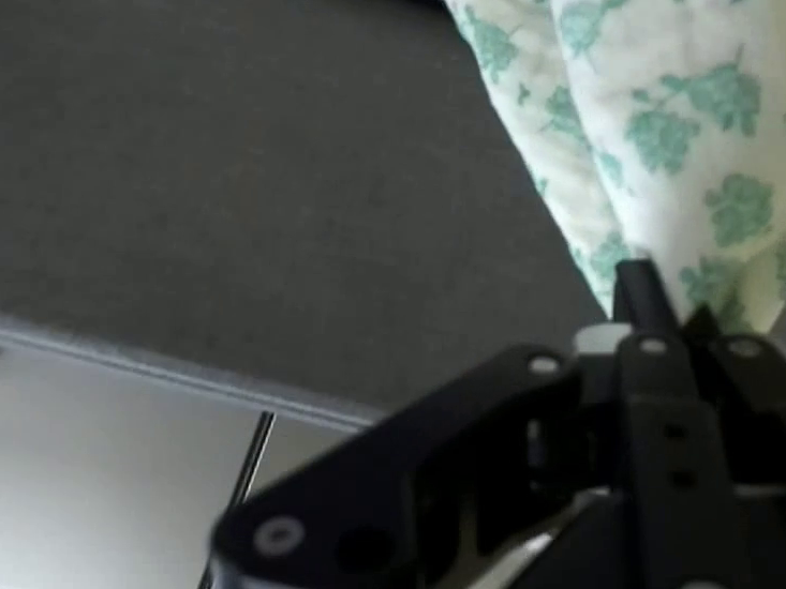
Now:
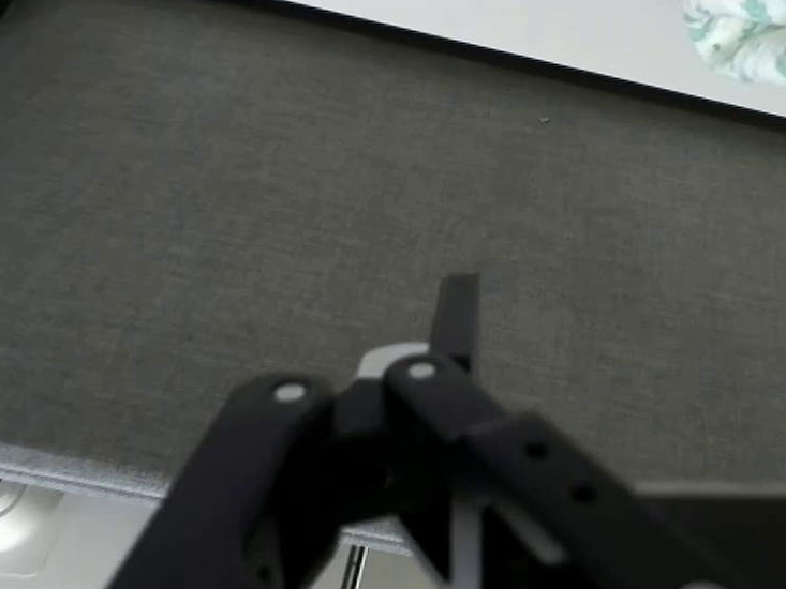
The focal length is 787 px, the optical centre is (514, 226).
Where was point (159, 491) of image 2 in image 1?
[69, 346]
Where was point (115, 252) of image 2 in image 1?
[42, 143]
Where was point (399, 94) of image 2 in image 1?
[320, 23]
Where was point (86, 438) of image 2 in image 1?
[7, 298]
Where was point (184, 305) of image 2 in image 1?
[103, 195]
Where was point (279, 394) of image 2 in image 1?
on the gripper
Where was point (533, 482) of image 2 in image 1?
on the gripper
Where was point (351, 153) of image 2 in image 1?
[268, 73]
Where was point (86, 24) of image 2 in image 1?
out of view
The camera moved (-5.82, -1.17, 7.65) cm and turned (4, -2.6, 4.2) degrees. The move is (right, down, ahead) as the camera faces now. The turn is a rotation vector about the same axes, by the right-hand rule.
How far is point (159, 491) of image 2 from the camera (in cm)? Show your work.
In image 1: (69, 346)
Lens distortion: small
Corrected for the turn = (69, 346) rotated by (-4, 2.6, -4.2) degrees = (121, 430)
Disparity in y = 430 - 491 = -61 px
Pixels from centre = 430 - 226 = 204 px
Depth = (focal length * move down - pixels from centre * move ahead) / disparity = (787 * (-1.17) - 204 * 7.65) / (-61) = (-920.79 - 1560.6) / (-61) = -2481.39 / (-61) = 40.7 cm
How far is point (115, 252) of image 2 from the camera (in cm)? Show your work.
In image 1: (42, 143)
Lens distortion: small
Corrected for the turn = (42, 143) rotated by (-4, 2.6, -4.2) degrees = (88, 232)
Disparity in x = 88 - 115 = -27 px
Pixels from centre = 88 - 514 = -426 px
Depth = (focal length * move right - pixels from centre * move ahead) / disparity = (787 * (-5.82) - (-426) * 7.65) / (-27) = (-4580.34 - (-3258.9)) / (-27) = -1321.44 / (-27) = 48.9 cm
